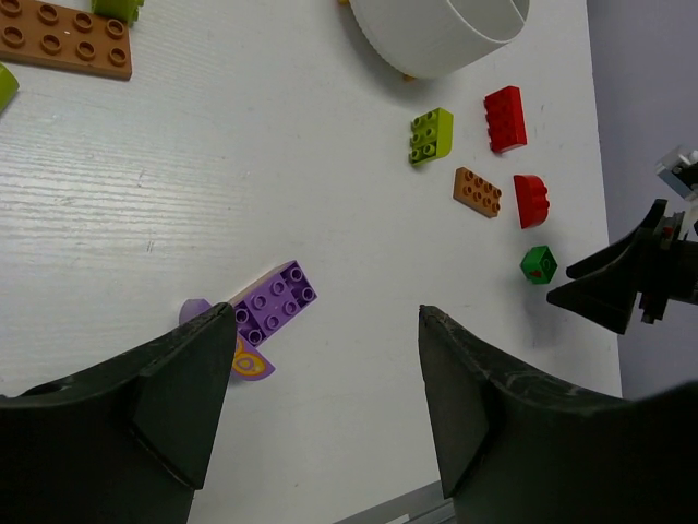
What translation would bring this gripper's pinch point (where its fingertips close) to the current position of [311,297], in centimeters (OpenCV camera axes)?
(-1.5, 0.5, 14.7)

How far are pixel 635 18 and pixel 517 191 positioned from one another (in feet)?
1.423

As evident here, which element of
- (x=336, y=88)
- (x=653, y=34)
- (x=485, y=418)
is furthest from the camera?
(x=653, y=34)

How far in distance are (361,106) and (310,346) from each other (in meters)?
0.207

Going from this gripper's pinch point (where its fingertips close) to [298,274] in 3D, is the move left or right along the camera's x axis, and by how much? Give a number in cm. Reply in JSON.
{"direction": "left", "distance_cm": 2.4}

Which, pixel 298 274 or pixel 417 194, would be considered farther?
pixel 417 194

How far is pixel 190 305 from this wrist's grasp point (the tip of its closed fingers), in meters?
0.138

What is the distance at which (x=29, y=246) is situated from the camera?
0.730 ft

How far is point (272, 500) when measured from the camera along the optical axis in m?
0.291

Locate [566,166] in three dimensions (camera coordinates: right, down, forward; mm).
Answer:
(309, -137, 582)

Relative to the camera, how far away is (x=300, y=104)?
330mm

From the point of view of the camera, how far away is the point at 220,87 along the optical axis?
293 mm

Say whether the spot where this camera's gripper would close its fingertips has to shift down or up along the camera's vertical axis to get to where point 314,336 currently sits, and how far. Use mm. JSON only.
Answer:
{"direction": "down", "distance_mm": 36}

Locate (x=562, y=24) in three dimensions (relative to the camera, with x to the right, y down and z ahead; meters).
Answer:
(0.320, -0.349, 0.611)

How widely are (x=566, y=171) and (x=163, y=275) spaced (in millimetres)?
542

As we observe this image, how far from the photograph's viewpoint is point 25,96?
226mm

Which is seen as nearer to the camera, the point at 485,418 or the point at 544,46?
the point at 485,418

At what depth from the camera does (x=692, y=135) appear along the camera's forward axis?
605 millimetres

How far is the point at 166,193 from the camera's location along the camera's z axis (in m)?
0.266

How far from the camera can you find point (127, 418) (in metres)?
0.076

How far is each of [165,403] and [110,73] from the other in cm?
23.2

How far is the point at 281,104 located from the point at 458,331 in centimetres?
26.0

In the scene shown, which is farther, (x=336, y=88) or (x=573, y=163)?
(x=573, y=163)

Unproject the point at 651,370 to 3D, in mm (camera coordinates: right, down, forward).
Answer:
(466, 156, 635)

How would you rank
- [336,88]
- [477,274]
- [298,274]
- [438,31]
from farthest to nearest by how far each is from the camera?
1. [477,274]
2. [336,88]
3. [438,31]
4. [298,274]

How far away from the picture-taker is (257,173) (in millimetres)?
304

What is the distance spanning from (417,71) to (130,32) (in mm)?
226
